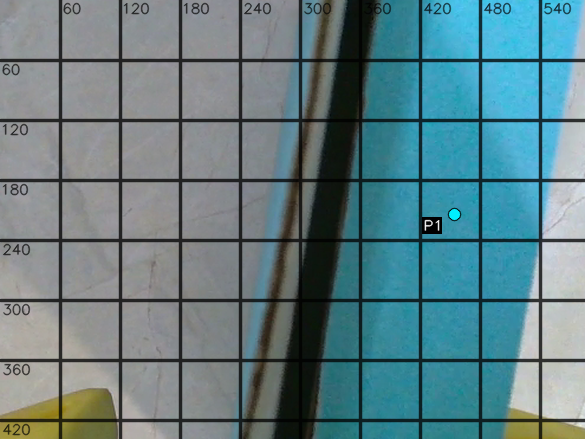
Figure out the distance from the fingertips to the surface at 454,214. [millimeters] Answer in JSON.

{"estimate_mm": 58}

